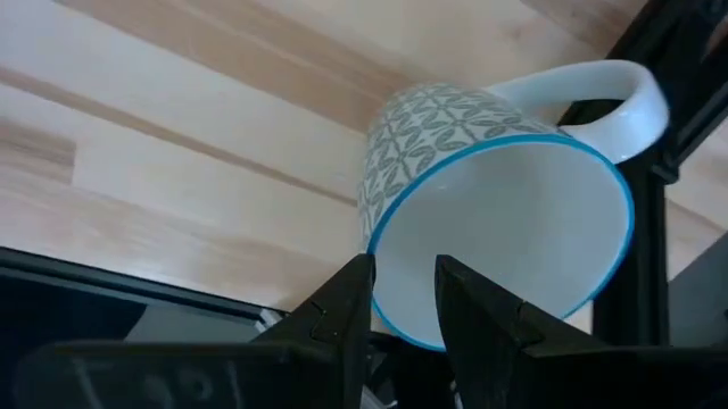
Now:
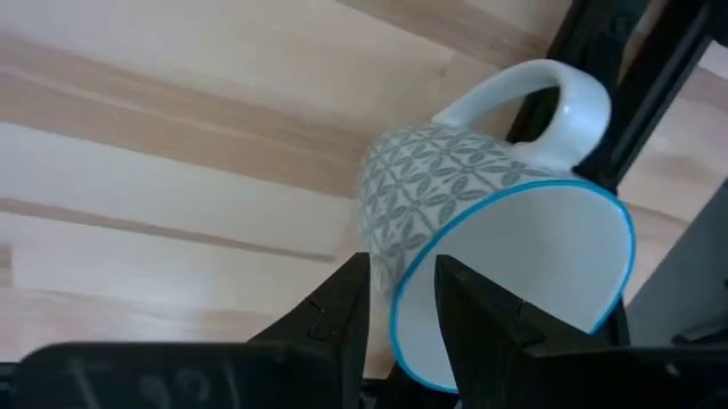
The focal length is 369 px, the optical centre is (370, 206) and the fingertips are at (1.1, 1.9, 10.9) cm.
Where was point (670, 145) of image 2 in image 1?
[724, 149]
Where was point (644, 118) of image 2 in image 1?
[715, 107]
